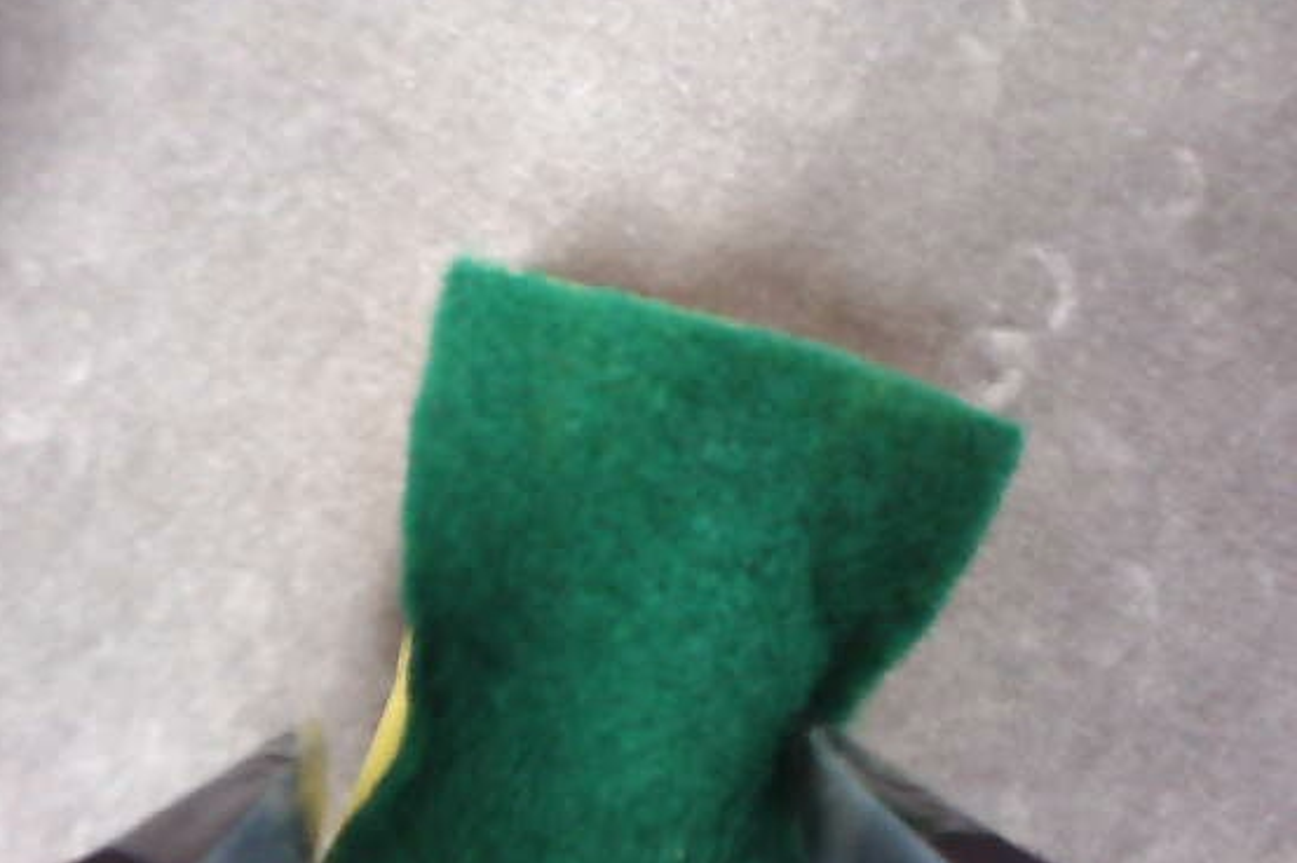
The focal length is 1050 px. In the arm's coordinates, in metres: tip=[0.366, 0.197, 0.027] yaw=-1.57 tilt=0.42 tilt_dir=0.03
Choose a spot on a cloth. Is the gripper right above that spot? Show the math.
Cloth: at (664, 692)
Going straight down, the gripper lands at: (564, 749)
Gap right in the picture: about 0.011 m
Gap up in the picture: about 0.009 m
Picture right, in the arm's axes = (cos(yaw), sin(yaw)) = (cos(-1.57), sin(-1.57)) = (0.001, -1.000)
Picture up, in the arm's axes = (-sin(yaw), cos(yaw)) = (1.000, 0.001)
Move = gap right * picture right + gap up * picture up = 0.011 * (0.001, -1.000) + 0.009 * (1.000, 0.001) = (0.009, -0.011) m
New position = tip + move = (0.366, 0.197) + (0.009, -0.011) = (0.375, 0.186) m
Distance to move = sqrt(0.009^2 + (-0.011)^2) = 0.014 m
Lined up (within 0.02 m)? 0.014 < 0.02, so yes
